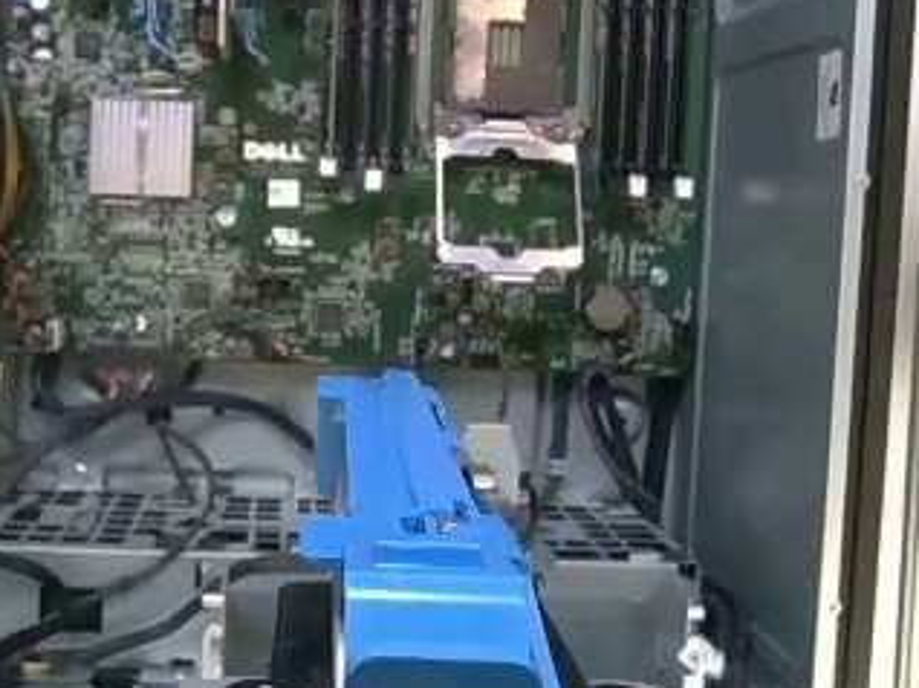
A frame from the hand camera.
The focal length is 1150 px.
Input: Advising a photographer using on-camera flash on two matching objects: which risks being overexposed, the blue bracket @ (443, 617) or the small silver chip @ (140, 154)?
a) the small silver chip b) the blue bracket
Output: b
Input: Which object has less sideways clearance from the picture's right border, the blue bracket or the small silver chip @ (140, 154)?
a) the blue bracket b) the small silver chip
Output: a
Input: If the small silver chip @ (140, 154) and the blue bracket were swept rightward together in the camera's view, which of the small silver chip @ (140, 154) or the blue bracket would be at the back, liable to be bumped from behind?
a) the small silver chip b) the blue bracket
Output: a
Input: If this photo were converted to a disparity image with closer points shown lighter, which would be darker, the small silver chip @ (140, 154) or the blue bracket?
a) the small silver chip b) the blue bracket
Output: a
